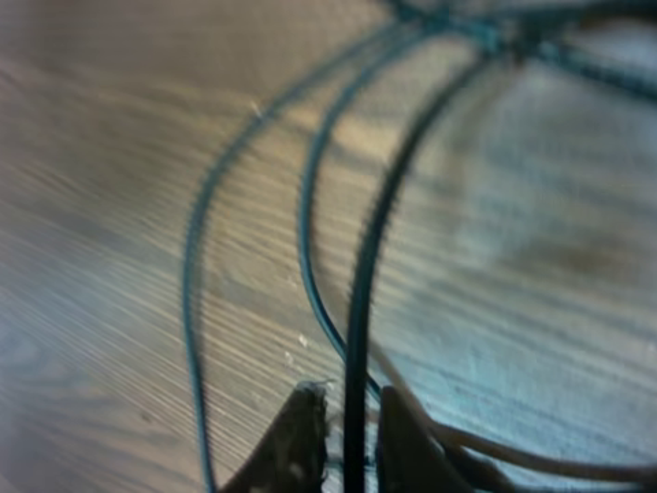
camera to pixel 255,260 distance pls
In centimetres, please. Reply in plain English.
Relative to the camera, pixel 255,260 sits at a depth of 17.7 centimetres.
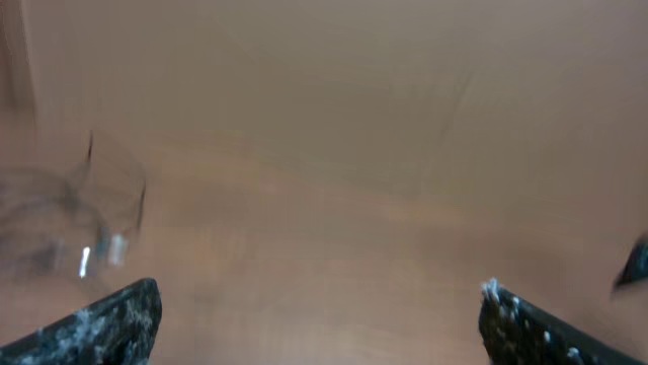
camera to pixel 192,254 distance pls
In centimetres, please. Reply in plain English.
Relative to the camera, pixel 192,254 sits at a depth of 45.9 centimetres.
